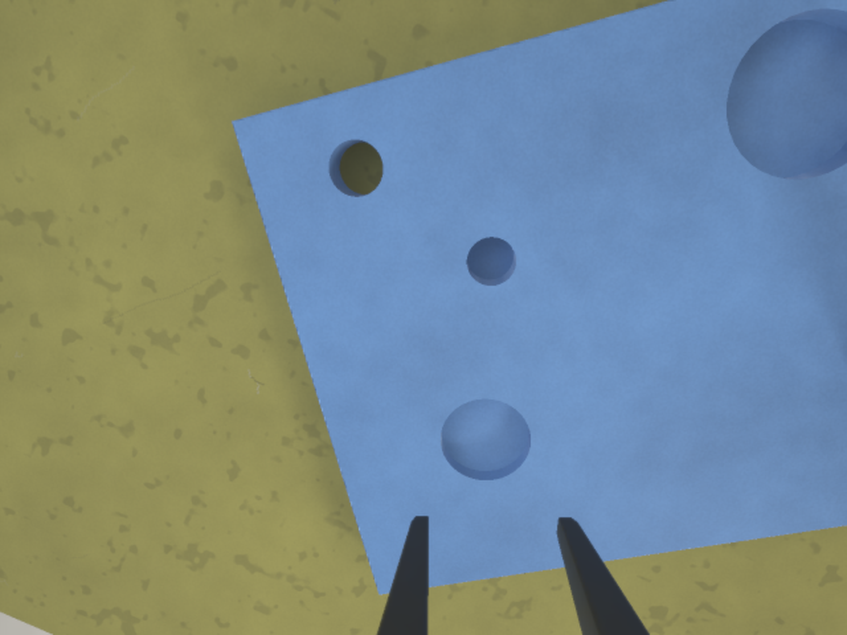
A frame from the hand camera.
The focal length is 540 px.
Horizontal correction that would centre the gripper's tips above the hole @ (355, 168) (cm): 6.6 centimetres
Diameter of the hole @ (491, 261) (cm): 1.4 centimetres
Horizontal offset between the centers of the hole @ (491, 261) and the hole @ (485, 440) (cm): 5.5 centimetres
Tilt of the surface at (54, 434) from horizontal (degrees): 0 deg
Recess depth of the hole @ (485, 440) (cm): 0.5 centimetres
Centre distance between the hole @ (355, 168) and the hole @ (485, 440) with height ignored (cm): 8.8 centimetres
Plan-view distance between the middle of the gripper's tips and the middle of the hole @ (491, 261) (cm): 3.1 centimetres
